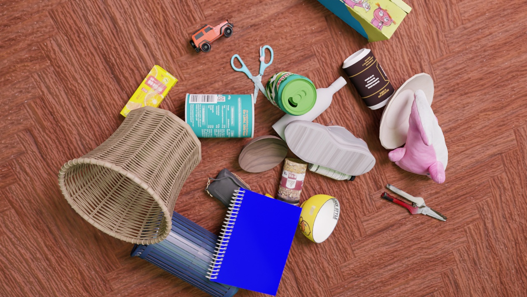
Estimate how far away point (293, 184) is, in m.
0.89
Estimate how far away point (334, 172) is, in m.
0.90
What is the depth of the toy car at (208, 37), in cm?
82.4
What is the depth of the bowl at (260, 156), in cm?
88.4
